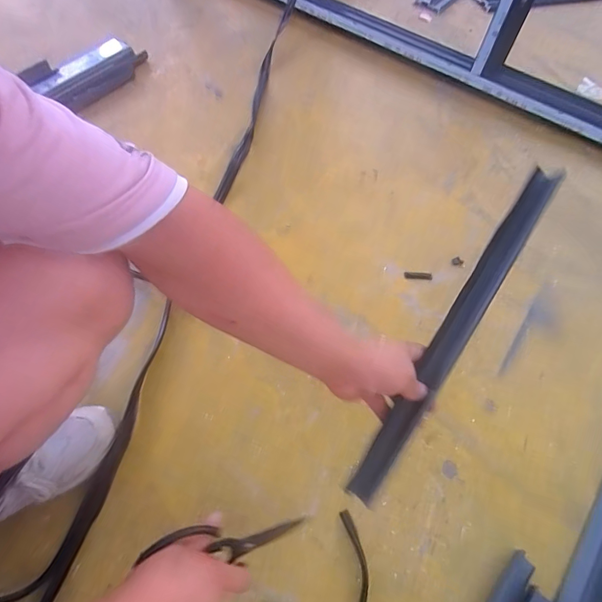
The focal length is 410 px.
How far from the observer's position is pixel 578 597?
0.49 m

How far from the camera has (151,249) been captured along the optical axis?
0.34m

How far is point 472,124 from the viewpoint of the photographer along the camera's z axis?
102.4cm

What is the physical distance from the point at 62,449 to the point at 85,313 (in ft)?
1.07

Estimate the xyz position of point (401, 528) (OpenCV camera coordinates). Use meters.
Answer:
(0.134, 0.303, 0.546)

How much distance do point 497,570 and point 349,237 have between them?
23.53 inches

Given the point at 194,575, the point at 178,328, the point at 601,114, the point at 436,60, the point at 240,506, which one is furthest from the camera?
the point at 436,60

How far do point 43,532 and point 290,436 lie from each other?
13.15 inches

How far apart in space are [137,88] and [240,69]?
0.894ft

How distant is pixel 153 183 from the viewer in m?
0.30

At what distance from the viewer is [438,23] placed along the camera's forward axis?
3.884 feet

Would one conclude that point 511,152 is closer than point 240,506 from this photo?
No

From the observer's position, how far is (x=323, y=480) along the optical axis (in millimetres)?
571

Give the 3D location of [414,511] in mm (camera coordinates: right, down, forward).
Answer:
(154, 286, 556)

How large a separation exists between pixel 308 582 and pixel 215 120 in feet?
3.05

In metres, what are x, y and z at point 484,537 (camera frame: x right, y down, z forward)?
(0.243, 0.312, 0.540)

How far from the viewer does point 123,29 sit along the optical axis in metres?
1.19

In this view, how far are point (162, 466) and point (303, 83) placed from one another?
102.2 centimetres

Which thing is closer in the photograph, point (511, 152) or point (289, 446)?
point (289, 446)

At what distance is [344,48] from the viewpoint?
1.20m

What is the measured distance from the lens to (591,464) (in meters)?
0.59

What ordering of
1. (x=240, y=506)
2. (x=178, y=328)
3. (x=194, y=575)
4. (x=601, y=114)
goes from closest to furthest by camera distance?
(x=194, y=575), (x=240, y=506), (x=178, y=328), (x=601, y=114)

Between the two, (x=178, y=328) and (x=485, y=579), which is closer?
(x=485, y=579)
